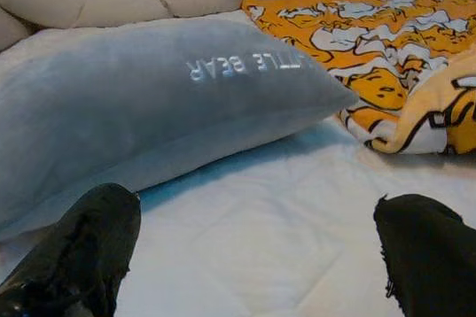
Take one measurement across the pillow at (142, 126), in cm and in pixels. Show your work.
Actual size ≈ 15.9 cm
Edges: (107, 32), (162, 180)
Size in pixels = √((162 − 107)² + (180 − 32)²) = 158 px
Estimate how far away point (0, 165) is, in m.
0.277
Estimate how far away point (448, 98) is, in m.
0.363
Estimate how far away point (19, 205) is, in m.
0.277
